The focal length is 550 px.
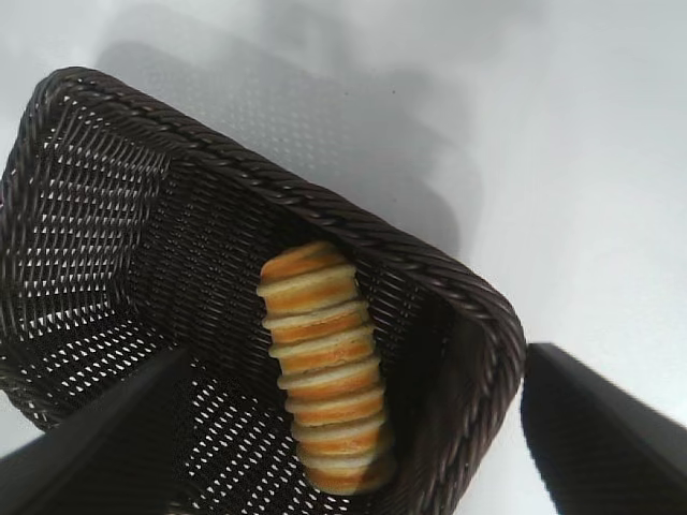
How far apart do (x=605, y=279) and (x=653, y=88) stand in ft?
0.365

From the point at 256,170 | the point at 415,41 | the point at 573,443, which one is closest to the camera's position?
the point at 573,443

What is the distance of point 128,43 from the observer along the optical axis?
0.377m

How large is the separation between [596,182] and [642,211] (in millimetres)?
29

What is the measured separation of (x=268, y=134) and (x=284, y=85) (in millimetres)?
33

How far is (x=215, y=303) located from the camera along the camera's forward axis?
359mm

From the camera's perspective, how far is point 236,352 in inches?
13.91

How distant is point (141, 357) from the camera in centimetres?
34.8

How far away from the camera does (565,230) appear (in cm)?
32.4

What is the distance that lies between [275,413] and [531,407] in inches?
9.98

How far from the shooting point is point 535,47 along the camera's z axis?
325 mm

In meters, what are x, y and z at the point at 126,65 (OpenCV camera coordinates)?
(-0.150, -0.122, 0.377)

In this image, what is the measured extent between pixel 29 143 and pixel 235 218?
12.1 cm

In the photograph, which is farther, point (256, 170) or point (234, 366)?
point (234, 366)

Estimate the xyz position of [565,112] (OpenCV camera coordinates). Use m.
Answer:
(0.128, -0.079, 0.326)

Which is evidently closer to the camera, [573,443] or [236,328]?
[573,443]

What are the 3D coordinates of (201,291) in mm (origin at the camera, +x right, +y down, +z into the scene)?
(-96, 30, 362)

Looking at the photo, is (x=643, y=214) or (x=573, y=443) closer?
(x=573, y=443)

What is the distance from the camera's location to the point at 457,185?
338 millimetres

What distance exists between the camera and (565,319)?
12.69 inches

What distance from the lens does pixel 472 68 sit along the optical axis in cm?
33.9

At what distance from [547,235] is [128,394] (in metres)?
0.280

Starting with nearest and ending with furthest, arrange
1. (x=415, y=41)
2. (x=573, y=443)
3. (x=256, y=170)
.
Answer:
(x=573, y=443), (x=256, y=170), (x=415, y=41)
